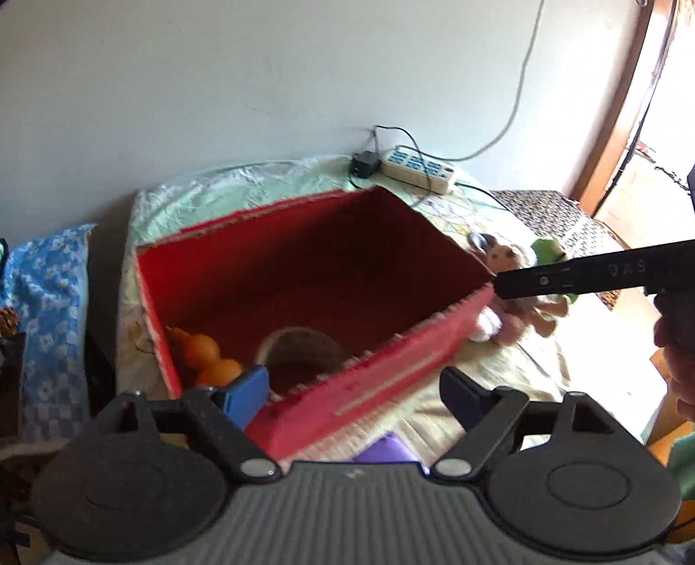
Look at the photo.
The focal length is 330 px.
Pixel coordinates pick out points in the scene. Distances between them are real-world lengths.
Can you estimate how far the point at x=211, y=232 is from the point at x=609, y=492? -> 342 millimetres.
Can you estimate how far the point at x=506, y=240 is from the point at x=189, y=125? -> 669 millimetres.
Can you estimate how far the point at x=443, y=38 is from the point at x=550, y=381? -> 745 millimetres.
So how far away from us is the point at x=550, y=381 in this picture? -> 380 millimetres.
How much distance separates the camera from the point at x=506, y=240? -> 617 millimetres.
